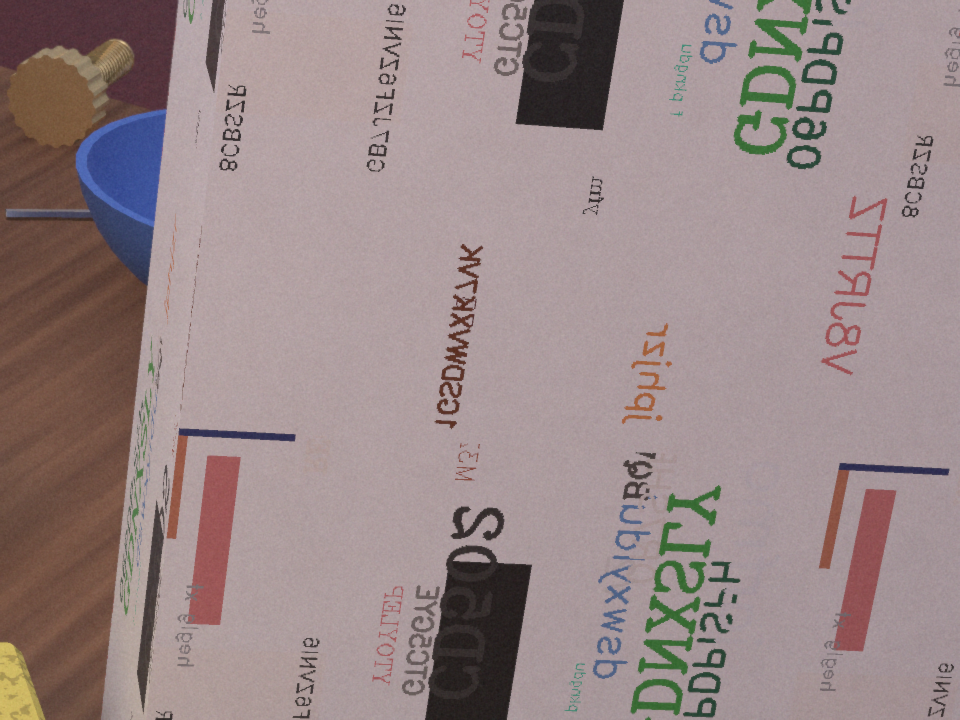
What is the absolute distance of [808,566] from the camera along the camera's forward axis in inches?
25.68

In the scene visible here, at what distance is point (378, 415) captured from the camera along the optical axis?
0.624 m

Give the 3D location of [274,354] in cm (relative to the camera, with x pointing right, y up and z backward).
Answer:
(-3.6, 0.1, -61.5)

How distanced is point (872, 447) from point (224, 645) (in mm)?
125

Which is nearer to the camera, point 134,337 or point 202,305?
point 202,305

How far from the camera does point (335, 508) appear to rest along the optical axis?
63.0 centimetres

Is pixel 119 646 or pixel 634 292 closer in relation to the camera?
pixel 634 292

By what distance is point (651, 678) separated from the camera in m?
0.657

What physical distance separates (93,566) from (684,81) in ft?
0.821

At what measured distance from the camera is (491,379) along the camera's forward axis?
62.4 centimetres

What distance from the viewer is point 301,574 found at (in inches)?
25.00

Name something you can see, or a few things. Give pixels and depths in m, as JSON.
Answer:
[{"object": "bolt", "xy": [66, 91], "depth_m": 1.028}]

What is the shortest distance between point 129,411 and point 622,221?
0.947 ft

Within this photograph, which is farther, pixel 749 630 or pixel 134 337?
pixel 134 337

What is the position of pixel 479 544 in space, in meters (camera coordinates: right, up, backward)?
(0.000, -0.034, -0.638)

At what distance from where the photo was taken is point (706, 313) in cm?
62.6

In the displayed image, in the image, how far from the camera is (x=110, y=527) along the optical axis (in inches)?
32.24

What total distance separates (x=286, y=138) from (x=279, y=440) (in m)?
0.058
